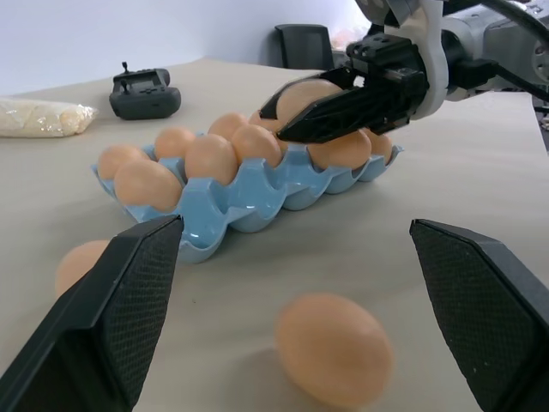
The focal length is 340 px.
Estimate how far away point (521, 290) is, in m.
0.061
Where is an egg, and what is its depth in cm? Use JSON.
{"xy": [334, 348], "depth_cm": 12.3}
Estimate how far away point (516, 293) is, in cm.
6.1
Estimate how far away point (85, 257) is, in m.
0.160
